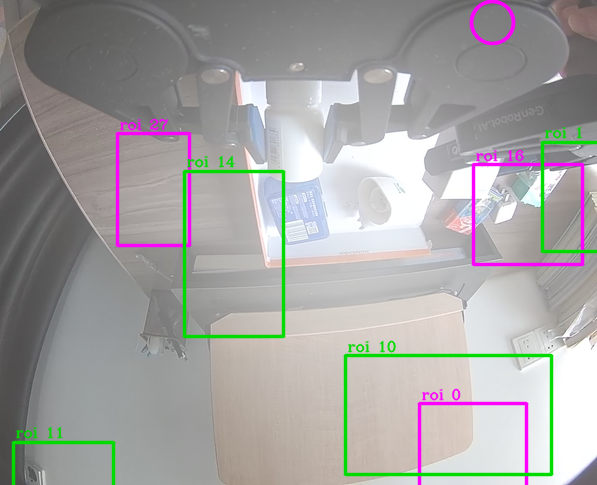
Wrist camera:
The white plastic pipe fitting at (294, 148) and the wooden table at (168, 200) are 25.8 centimetres apart.
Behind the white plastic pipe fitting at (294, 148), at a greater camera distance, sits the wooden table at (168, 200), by 20.1 centimetres.
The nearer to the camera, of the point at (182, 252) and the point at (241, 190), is the point at (241, 190).
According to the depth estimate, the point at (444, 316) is 37.3 centimetres from the camera.
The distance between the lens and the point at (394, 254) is 35.9 centimetres.
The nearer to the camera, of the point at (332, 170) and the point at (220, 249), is the point at (332, 170).
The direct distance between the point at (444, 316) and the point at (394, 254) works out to 14.2 centimetres.
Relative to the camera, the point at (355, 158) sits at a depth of 29.6 centimetres.
